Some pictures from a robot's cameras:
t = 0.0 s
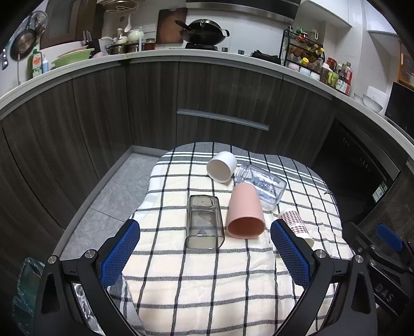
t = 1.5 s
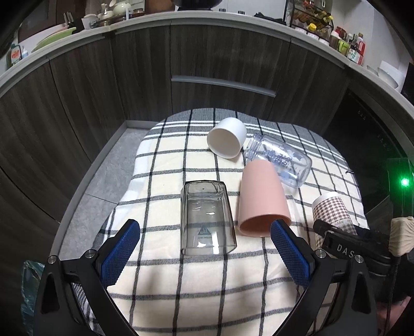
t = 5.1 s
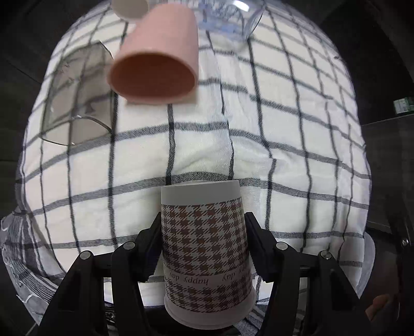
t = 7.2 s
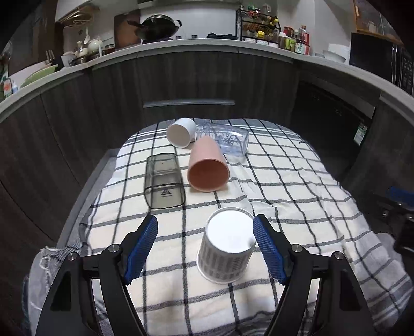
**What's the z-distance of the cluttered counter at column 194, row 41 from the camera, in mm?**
636 millimeters

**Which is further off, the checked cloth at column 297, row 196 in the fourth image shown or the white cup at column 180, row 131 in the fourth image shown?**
The white cup

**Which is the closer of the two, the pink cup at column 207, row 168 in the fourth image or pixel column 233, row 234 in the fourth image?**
Pixel column 233, row 234 in the fourth image

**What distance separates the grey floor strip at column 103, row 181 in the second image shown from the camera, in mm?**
825 millimeters

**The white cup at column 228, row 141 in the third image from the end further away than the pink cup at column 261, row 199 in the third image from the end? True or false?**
True

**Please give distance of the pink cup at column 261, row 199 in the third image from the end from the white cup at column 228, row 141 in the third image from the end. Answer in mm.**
137 millimeters

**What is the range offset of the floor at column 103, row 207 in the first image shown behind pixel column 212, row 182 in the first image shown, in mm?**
432 millimeters

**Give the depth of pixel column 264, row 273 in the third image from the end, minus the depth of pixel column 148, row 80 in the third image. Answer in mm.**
61 millimeters

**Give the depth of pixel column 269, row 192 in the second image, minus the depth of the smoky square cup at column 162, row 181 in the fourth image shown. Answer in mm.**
-120 millimeters

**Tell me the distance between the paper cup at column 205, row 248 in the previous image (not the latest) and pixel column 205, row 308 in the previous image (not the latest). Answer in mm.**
40 millimeters

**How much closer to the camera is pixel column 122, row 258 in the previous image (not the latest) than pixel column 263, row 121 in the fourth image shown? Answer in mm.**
489 millimeters

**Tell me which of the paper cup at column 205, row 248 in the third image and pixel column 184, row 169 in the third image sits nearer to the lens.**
The paper cup at column 205, row 248 in the third image

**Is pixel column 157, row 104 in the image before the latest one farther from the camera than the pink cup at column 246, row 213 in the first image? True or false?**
False

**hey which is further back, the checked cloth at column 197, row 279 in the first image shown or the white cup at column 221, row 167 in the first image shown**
The white cup

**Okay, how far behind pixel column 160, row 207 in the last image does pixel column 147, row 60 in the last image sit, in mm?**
441 millimeters

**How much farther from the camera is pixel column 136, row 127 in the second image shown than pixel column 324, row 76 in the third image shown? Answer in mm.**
930 millimeters

